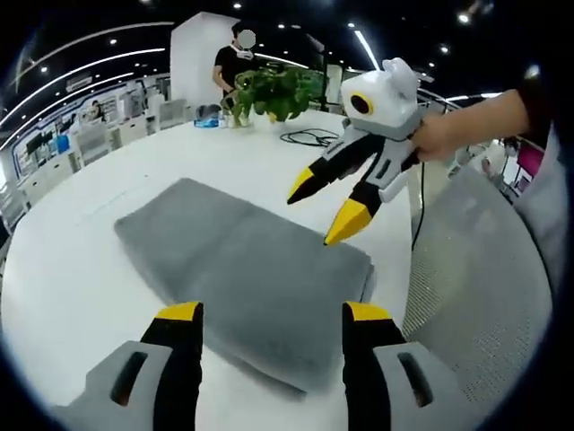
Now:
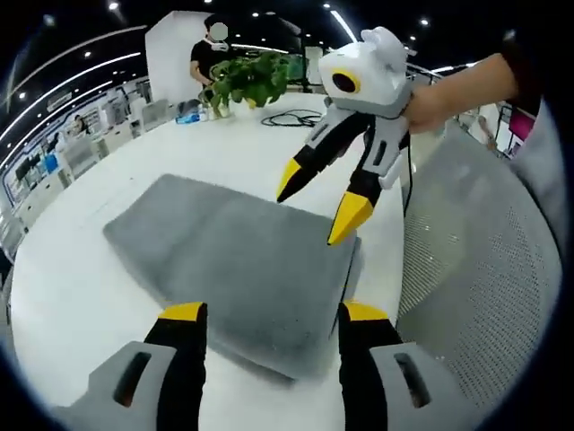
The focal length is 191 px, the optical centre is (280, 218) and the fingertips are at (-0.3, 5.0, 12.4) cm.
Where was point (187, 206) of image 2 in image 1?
[205, 213]
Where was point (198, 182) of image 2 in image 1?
[217, 191]
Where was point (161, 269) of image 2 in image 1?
[175, 273]
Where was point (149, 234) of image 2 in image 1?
[164, 236]
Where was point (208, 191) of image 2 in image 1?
[227, 201]
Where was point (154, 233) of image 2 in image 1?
[170, 236]
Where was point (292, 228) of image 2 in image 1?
[306, 245]
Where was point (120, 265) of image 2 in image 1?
[130, 263]
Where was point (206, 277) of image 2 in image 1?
[220, 286]
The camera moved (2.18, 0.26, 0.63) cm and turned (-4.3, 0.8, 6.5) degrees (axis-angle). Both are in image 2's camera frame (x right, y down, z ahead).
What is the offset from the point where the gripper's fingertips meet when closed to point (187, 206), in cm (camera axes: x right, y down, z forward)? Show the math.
Match in image 1: (205, 213)
Lens distortion: too large to triangulate
Depth ≈ 25.8 cm
Right of the camera ≈ -13.6 cm
Down from the camera ≈ -1.8 cm
Offset = (right, down, depth) - fingertips = (-13.6, -1.8, 25.8) - (-0.3, 5.0, 12.4) = (-13.3, -6.8, 13.4) cm
Is that point where the fingertips would close? no
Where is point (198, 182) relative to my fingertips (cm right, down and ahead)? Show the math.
Match in image 1: (217, 191)
Lens distortion: too large to triangulate
Depth ≈ 29.9 cm
Right of the camera ≈ -13.8 cm
Down from the camera ≈ -6.1 cm
Offset = (right, down, depth) - fingertips = (-13.8, -6.1, 29.9) - (-0.3, 5.0, 12.4) = (-13.5, -11.1, 17.5) cm
Is that point where the fingertips would close? no
